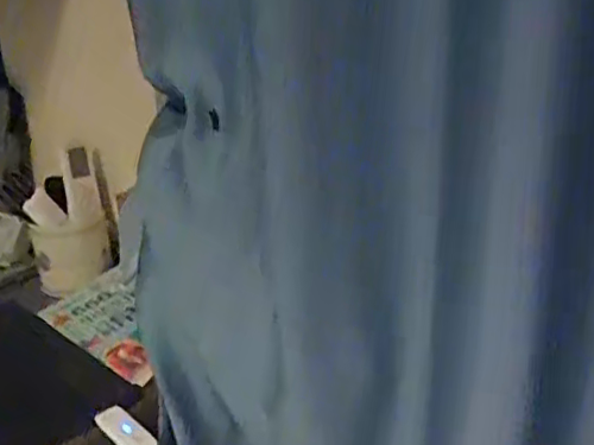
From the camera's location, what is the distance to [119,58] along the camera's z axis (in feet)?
3.12

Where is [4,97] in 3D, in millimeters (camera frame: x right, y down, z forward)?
(-426, -181, 1056)

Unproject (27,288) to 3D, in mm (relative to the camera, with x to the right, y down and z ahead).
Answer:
(-394, 97, 1058)

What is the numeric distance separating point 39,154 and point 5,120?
0.07 m

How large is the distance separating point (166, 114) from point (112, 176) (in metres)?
0.31

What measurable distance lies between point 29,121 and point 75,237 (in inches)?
8.10

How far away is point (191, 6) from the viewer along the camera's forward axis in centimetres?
66.0

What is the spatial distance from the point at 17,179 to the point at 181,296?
39.3cm

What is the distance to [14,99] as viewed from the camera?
1.06 m

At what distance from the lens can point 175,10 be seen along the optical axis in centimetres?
69.2

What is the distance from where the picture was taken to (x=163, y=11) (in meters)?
0.71

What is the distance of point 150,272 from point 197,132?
18.2 cm

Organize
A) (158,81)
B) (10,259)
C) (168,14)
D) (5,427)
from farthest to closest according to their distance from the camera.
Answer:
(10,259)
(5,427)
(158,81)
(168,14)

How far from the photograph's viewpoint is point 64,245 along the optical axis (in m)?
1.01

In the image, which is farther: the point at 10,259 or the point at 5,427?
the point at 10,259

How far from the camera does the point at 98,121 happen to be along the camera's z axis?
1034 mm

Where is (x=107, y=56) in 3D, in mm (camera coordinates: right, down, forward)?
(-250, -219, 958)

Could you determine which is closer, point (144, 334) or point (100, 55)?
point (144, 334)

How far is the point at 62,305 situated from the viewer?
98.3 centimetres

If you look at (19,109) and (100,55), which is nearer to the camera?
(100,55)

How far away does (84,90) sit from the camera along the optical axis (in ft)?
3.31

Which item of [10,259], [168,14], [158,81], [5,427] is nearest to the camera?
[168,14]

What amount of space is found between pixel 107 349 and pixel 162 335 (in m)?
0.10
